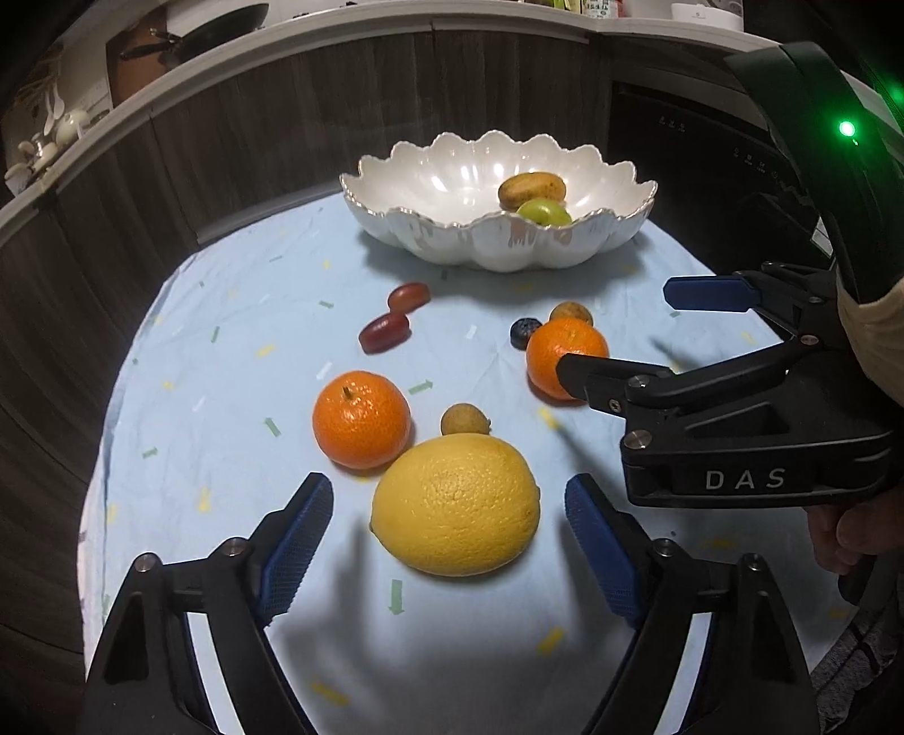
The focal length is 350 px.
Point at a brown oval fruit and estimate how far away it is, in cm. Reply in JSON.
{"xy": [387, 330], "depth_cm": 21.2}
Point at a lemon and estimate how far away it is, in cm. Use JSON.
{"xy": [456, 506], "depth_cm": 10.1}
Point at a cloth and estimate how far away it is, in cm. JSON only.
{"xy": [208, 445], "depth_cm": 17.4}
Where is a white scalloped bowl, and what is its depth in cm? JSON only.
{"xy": [431, 202], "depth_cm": 34.6}
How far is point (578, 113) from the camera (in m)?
0.591
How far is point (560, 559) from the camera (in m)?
0.129
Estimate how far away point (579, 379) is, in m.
0.127
